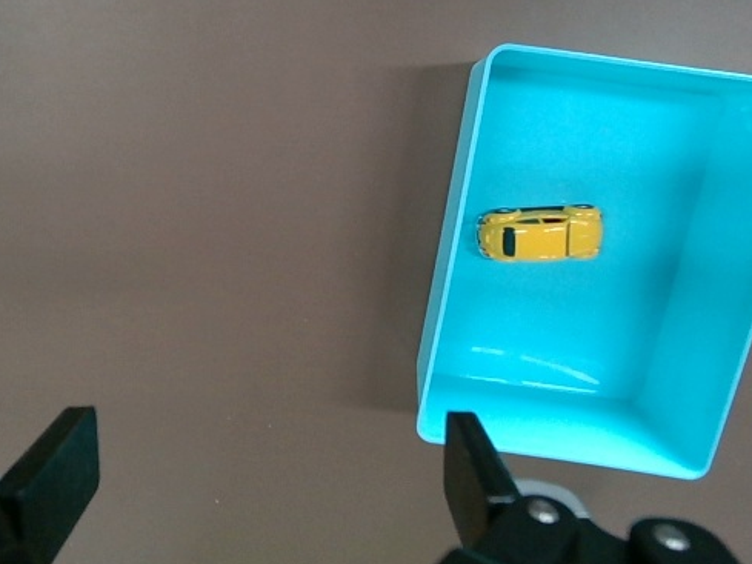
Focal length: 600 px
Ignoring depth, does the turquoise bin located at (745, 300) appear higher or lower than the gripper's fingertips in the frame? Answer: higher
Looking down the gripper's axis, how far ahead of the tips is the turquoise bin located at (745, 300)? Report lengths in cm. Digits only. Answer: 28.5
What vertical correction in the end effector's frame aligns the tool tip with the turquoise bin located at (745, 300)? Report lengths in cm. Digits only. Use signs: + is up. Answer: -4.5
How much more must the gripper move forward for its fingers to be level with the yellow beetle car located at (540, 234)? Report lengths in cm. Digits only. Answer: 34.7
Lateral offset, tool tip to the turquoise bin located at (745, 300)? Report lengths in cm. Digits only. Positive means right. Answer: 34.5
